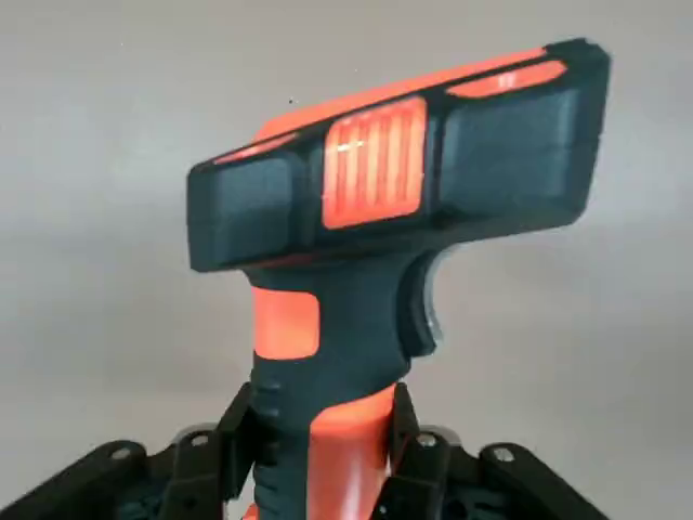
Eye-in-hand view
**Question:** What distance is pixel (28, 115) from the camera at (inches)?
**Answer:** 16.4

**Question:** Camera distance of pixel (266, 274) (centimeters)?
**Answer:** 11.4

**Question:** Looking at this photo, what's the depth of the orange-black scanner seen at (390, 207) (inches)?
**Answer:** 3.6

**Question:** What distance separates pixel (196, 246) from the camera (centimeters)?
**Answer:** 10.5

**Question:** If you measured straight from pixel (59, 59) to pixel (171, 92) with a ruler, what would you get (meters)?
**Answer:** 0.115

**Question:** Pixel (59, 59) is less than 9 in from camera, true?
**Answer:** No

